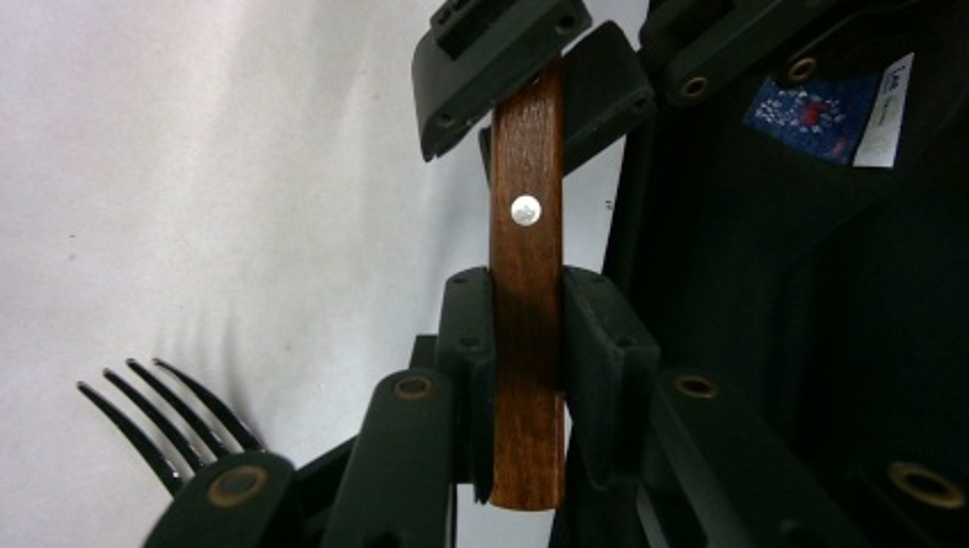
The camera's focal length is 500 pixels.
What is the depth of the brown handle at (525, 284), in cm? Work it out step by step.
Physical span ≈ 1.1 cm
Endpoints: (495, 284), (559, 284)
Span in pixels = 559 - 495 = 64 px
Distance from the camera = focal length * physical span / span in pixels = 500 * 1.1 / 64 = 8.6 cm
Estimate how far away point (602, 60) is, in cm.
10.2
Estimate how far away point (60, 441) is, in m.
0.12
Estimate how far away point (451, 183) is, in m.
0.15
